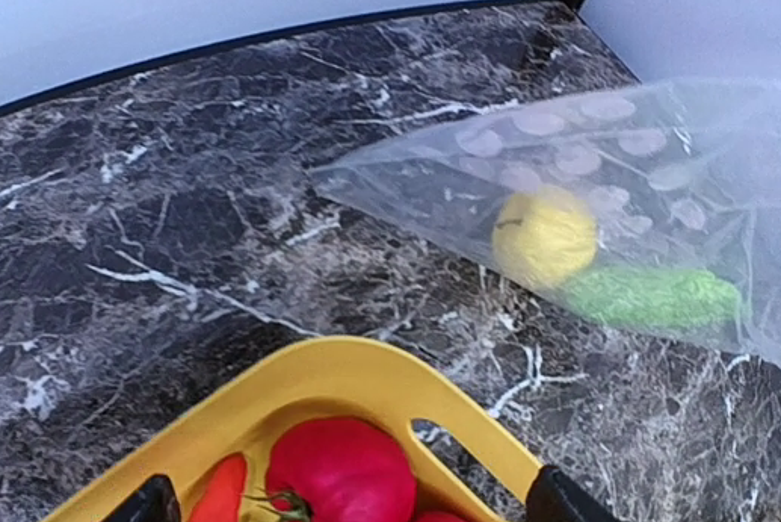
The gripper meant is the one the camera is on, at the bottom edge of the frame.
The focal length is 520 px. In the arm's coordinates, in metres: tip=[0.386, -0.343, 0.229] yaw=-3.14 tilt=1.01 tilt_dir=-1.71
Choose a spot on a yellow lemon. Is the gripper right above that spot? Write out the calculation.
Yellow lemon: at (546, 235)
Spot straight below the gripper: (285, 514)
Offset right in the picture ≈ 0.160 m
Offset up in the picture ≈ 0.164 m
Picture right, in the arm's axes = (cos(yaw), sin(yaw)) = (cos(-3.14), sin(-3.14)) = (-1.000, -0.002)
Picture up, in the arm's axes = (-sin(yaw), cos(yaw)) = (0.002, -1.000)
Move = offset right × picture right + offset up × picture up = 0.160 × (-1.000, -0.002) + 0.164 × (0.002, -1.000) = (-0.160, -0.164) m
Target = tip + move = (0.386, -0.343) + (-0.160, -0.164) = (0.226, -0.507) m
Distance to move = √((-0.160)² + (-0.164)²) = 0.229 m
Lined up (within 0.02 m)? 0.229 ≥ 0.02, so no
